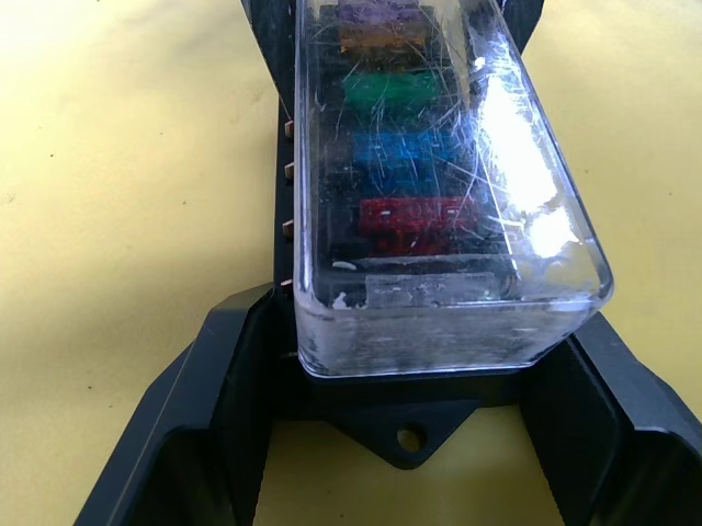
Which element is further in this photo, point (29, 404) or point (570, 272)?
point (29, 404)

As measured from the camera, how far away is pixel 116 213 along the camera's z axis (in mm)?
115

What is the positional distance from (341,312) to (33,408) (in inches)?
2.92

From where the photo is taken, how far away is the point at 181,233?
11.1 centimetres

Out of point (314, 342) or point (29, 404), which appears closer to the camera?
point (314, 342)

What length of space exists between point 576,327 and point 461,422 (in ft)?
0.091

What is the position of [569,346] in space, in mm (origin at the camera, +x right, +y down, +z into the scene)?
(34, 14, 67)

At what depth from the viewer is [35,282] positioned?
4.09 inches

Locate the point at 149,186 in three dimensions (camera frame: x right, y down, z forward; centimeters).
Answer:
(-5.6, -2.0, 12.0)

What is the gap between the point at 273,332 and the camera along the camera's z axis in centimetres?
7.9

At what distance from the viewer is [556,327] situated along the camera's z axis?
0.207 feet

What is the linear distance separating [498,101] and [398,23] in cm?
2.6

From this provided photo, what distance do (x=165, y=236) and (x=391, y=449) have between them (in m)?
0.075

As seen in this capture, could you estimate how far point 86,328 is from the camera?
0.097 metres

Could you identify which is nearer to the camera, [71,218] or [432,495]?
[432,495]

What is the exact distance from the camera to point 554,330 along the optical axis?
0.064 m

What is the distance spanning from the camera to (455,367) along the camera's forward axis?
0.072 meters

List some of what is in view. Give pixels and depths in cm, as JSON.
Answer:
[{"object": "fuse box", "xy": [411, 433], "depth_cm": 7.9}]
